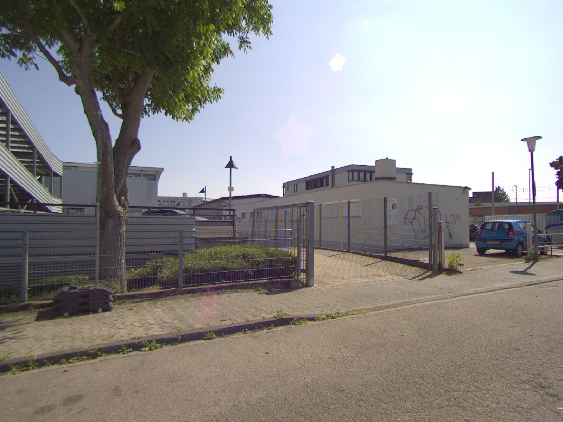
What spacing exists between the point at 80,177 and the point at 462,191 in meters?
45.5

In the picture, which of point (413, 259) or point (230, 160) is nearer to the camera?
point (413, 259)

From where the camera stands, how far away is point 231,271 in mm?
7622

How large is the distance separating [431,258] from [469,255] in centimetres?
382

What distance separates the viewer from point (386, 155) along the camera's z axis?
724 inches

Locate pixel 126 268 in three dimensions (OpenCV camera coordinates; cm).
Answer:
(-448, 160, 982)

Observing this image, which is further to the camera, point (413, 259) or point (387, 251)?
point (387, 251)

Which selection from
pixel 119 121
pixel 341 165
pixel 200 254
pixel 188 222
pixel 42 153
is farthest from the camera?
pixel 341 165

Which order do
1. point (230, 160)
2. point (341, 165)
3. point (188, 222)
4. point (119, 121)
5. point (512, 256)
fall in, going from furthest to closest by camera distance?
point (341, 165) → point (230, 160) → point (512, 256) → point (188, 222) → point (119, 121)

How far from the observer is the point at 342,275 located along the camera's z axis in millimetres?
9131

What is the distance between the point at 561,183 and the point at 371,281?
31.0 metres

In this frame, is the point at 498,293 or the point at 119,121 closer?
the point at 498,293

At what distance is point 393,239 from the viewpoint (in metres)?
18.2

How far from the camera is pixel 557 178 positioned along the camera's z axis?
102 feet

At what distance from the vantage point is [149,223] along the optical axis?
10.7 metres

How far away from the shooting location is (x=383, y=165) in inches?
721

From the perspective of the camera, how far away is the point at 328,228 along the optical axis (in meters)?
22.4

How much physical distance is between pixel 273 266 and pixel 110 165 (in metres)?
4.42

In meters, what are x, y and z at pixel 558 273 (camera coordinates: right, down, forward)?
(7.97, 1.72, 10.32)

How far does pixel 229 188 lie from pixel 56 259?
961 centimetres

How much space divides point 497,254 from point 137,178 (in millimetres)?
50495

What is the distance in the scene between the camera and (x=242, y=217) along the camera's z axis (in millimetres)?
40782

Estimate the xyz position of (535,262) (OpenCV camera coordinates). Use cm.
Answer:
(862, 170, 1219)
